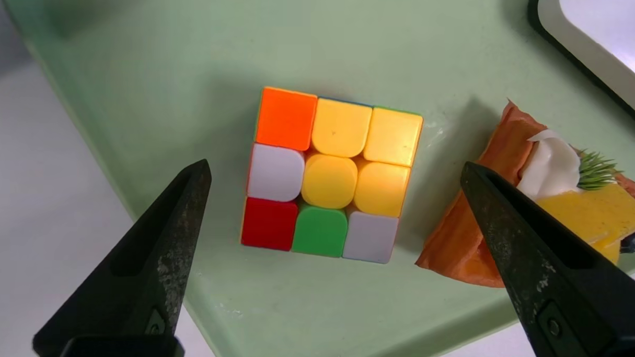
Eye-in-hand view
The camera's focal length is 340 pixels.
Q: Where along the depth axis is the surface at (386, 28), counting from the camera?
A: Around 16.2 cm.
